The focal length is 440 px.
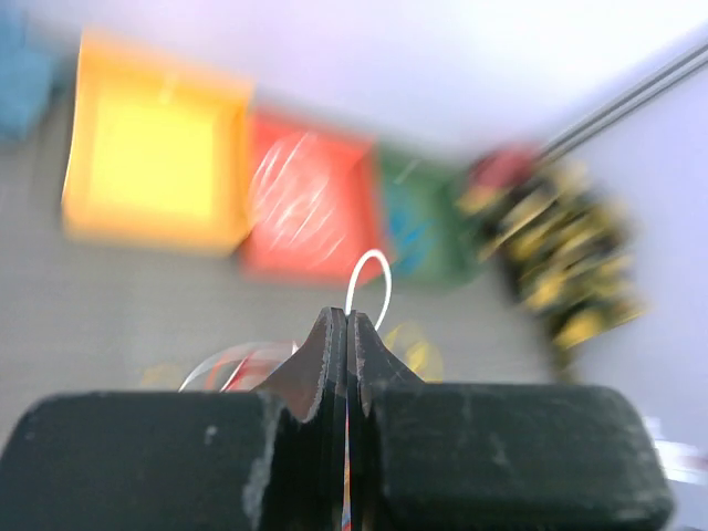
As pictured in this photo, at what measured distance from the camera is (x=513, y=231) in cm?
70.6

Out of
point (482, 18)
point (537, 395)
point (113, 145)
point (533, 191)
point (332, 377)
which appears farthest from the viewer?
point (533, 191)

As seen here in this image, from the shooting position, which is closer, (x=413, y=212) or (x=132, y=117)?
(x=132, y=117)

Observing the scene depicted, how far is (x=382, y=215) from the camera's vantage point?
2.334 feet

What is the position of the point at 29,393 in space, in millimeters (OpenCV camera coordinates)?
(-280, 108, 369)

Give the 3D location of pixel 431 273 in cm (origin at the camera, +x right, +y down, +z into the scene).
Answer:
(12.7, 1.0, 72.1)

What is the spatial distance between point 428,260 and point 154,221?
427mm

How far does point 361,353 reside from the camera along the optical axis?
10.0 cm

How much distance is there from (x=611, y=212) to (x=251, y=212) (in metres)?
0.608

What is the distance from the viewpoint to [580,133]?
2.708ft

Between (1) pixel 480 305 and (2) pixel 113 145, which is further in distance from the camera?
(1) pixel 480 305

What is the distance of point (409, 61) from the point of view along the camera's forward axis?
0.620m

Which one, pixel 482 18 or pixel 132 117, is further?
pixel 482 18

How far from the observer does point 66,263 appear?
42.5 centimetres

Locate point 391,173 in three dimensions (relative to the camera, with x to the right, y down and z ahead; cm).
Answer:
(5.8, -15.3, 70.3)

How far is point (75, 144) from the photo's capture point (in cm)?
46.1

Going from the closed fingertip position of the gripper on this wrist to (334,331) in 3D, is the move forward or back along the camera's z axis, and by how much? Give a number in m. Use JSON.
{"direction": "back", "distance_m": 0.033}

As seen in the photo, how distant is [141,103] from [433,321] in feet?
1.645

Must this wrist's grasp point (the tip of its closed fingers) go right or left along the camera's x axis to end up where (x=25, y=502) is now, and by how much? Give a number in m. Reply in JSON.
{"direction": "left", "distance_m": 0.019}

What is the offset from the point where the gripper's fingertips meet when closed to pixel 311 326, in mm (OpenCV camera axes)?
(-52, 57, 403)

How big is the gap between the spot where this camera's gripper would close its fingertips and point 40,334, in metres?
0.373

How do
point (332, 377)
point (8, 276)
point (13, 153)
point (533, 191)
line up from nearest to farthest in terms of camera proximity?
point (332, 377) < point (8, 276) < point (13, 153) < point (533, 191)

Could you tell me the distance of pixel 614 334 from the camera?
0.765 metres

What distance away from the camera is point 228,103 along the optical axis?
1.806 ft

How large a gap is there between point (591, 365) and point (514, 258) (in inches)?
9.81

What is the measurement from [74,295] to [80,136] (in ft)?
0.621

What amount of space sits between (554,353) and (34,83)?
85.6 cm
